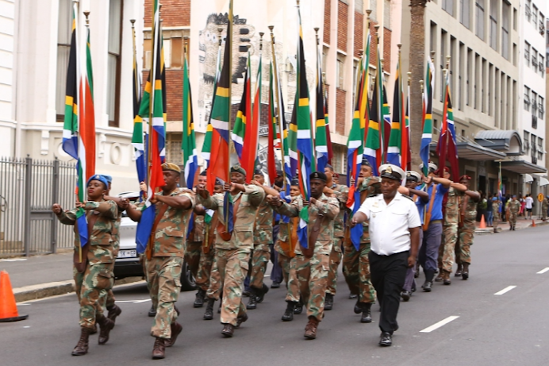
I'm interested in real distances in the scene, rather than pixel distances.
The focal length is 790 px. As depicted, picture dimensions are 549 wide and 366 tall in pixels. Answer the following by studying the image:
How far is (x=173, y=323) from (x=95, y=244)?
115 cm

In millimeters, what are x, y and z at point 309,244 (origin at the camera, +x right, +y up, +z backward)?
(398, -704, -9082)

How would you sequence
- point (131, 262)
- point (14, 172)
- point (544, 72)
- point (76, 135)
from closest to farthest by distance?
point (76, 135) < point (131, 262) < point (14, 172) < point (544, 72)

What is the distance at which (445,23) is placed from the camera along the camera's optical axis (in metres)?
43.8

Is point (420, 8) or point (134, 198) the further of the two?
point (420, 8)

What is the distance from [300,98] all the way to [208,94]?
649 inches

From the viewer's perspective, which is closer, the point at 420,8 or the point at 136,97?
the point at 136,97

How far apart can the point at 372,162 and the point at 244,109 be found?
2709 millimetres

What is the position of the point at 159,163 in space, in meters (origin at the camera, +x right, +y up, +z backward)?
(-1.35, 0.22, -9.31)

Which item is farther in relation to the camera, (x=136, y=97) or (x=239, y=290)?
(x=136, y=97)

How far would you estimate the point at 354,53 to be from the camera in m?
33.3

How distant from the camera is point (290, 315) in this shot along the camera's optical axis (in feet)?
33.3

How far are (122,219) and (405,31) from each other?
28.9 metres

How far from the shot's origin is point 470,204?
48.6 feet

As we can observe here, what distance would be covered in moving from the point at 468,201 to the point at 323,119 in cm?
412

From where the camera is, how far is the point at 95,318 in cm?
812

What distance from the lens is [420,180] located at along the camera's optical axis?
13348 mm

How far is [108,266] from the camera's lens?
8223mm

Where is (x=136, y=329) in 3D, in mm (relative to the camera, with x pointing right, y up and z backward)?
(-1687, -1779, -9622)

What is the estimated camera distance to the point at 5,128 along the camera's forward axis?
18.0 meters

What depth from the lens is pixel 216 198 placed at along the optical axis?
373 inches

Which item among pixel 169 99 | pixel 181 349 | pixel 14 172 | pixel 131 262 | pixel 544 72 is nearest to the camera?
pixel 181 349

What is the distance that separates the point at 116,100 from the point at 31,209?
4651 mm
